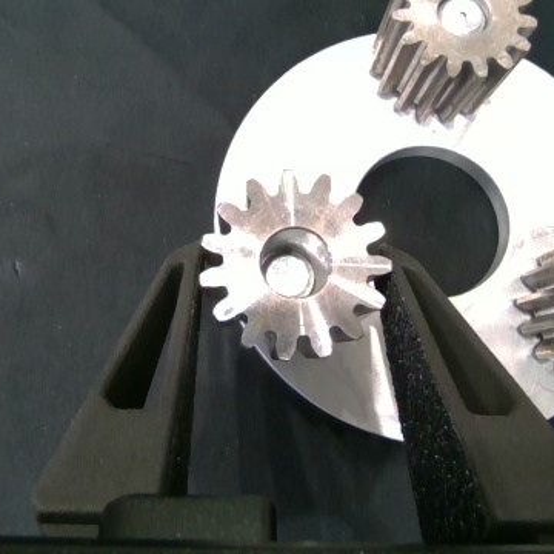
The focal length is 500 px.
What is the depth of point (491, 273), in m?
0.16
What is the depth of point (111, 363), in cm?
8.3
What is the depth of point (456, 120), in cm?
17.1
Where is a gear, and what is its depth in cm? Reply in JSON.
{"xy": [296, 271], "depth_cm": 11.9}
